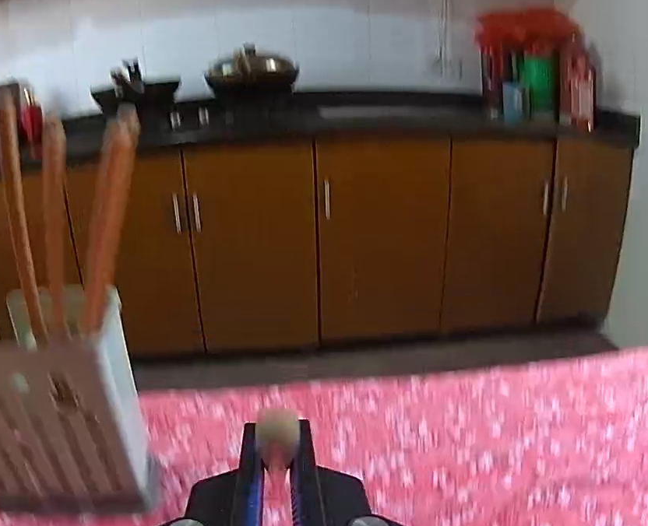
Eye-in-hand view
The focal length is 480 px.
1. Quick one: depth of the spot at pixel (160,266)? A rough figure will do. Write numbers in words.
one hundred forty-five centimetres
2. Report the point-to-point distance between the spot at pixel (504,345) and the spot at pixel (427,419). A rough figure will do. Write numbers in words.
one hundred forty-three centimetres
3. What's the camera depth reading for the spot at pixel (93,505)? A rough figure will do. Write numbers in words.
twenty-seven centimetres
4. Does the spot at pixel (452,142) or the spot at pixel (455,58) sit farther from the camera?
the spot at pixel (455,58)
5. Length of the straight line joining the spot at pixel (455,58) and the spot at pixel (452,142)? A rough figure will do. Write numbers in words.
seventy-one centimetres
